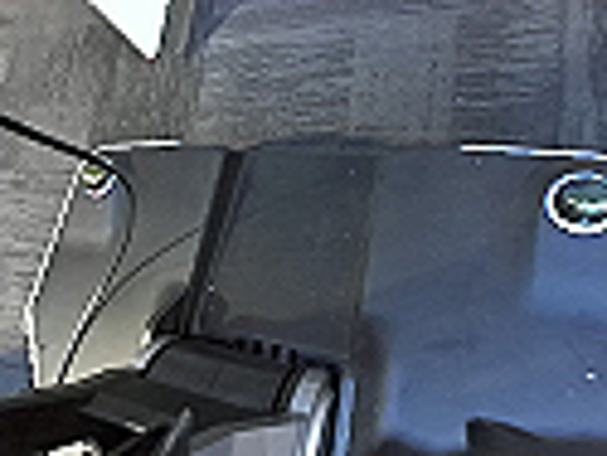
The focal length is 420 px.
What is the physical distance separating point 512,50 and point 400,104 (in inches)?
7.23

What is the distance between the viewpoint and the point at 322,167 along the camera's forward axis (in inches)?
18.55

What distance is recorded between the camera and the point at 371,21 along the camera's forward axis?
2.587 ft

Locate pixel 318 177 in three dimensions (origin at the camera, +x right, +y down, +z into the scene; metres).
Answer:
(0.015, -0.055, 0.468)

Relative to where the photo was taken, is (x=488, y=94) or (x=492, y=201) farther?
(x=488, y=94)

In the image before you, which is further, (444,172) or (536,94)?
(536,94)

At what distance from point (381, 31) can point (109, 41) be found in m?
0.624

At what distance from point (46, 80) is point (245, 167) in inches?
31.63

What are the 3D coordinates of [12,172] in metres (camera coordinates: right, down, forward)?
(-0.702, -0.135, 0.949)

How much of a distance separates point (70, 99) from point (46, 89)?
92 millimetres

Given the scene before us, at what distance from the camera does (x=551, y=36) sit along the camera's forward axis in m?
0.705

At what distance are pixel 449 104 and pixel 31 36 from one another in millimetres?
1034

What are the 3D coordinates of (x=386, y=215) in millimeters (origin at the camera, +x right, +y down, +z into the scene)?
(79, -12, 428)

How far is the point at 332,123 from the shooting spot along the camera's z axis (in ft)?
2.523

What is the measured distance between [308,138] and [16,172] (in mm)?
715

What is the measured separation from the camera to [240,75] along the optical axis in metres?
0.839

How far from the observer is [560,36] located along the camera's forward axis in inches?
27.61

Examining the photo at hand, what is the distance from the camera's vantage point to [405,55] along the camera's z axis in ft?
2.490

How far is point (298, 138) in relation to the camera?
30.66 inches

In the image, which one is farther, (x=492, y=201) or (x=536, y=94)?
(x=536, y=94)

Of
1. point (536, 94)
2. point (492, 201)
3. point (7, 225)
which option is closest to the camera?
point (492, 201)

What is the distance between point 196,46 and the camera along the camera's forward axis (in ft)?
2.897

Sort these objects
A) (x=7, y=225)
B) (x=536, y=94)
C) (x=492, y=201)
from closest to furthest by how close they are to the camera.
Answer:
(x=492, y=201)
(x=536, y=94)
(x=7, y=225)
